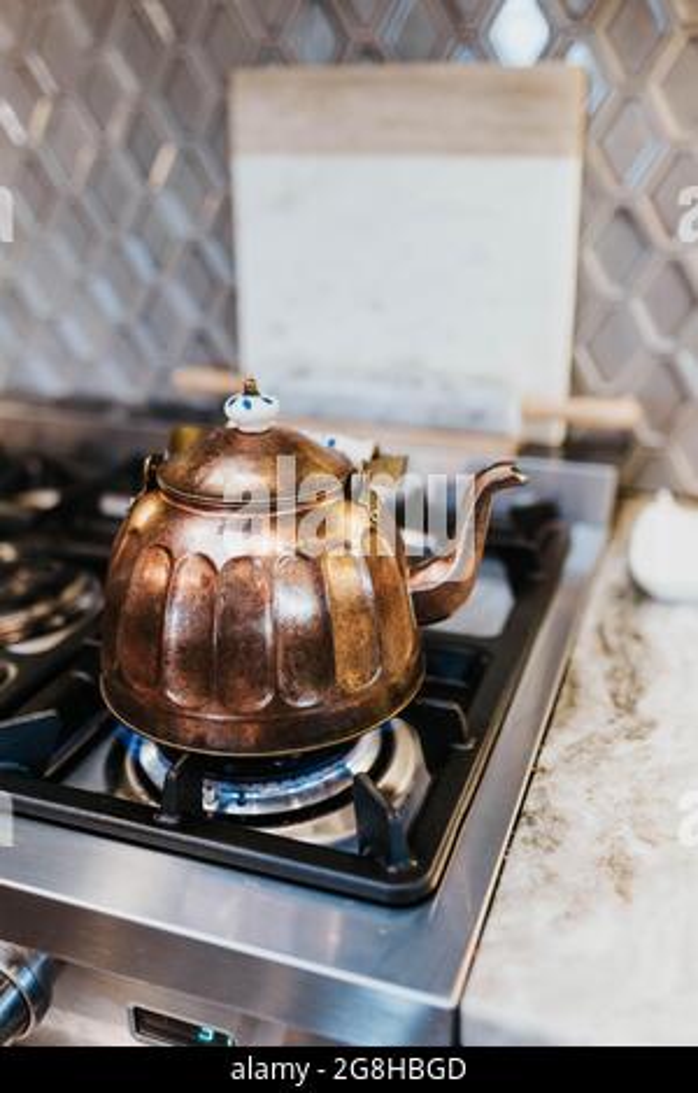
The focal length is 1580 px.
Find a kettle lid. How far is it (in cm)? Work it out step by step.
Position in the image: (254, 459)
Edges: (159, 466), (347, 459)
Apparent span = √((347 − 159)² + (466 − 459)²) = 188 px
Physical span ≈ 11.1 cm
Distance = focal length × physical span / apparent span = 1580 × 11.1 / 188 = 93.3 cm
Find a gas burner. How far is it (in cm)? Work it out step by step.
Position in the image: (291, 782)
Edges: (124, 787), (417, 780)
Apparent span = √((417 − 124)² + (787 − 780)²) = 293 px
Physical span ≈ 18.2 cm
Distance = focal length × physical span / apparent span = 1580 × 18.2 / 293 = 98.1 cm
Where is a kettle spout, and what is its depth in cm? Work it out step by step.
Position in the image: (466, 552)
Edges: (419, 622), (508, 463)
Apparent span = √((508 − 419)² + (622 − 463)²) = 182 px
Physical span ≈ 11.2 cm
Distance = focal length × physical span / apparent span = 1580 × 11.2 / 182 = 97.2 cm
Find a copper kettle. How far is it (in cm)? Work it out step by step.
Position in the image: (271, 591)
Edges: (103, 666), (522, 480)
Apparent span = √((522 − 103)² + (666 − 480)²) = 458 px
Physical span ≈ 26.8 cm
Distance = focal length × physical span / apparent span = 1580 × 26.8 / 458 = 92.5 cm
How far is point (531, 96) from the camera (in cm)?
124.3
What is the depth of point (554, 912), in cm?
89.5
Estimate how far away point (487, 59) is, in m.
1.264
